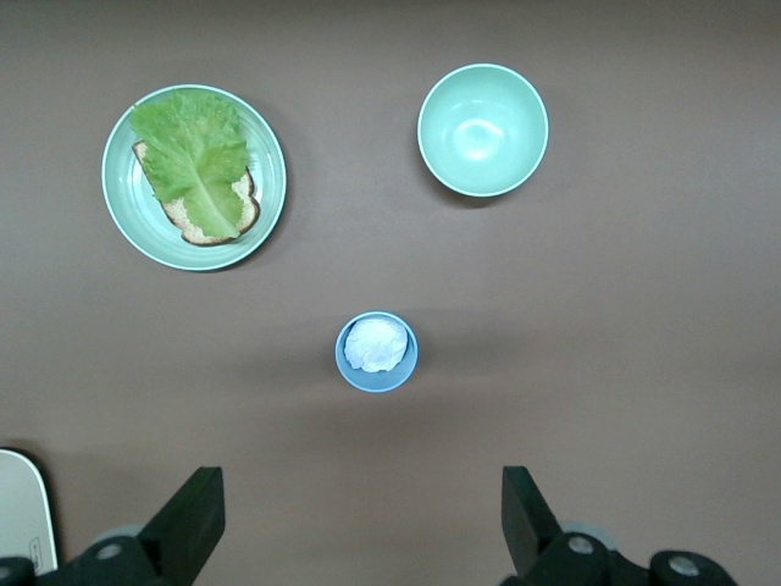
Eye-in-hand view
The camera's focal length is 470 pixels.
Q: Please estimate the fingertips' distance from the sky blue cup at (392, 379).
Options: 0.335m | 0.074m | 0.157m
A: 0.335m
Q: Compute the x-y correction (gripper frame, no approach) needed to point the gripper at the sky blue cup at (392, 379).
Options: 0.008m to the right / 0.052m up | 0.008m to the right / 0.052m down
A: 0.008m to the right / 0.052m down
